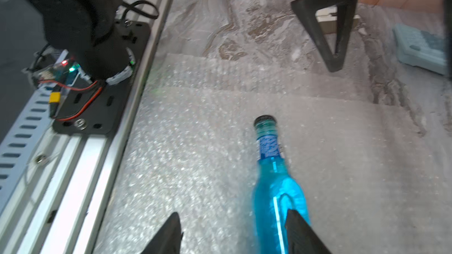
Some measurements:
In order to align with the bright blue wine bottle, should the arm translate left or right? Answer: right
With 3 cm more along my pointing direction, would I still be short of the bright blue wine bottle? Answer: yes
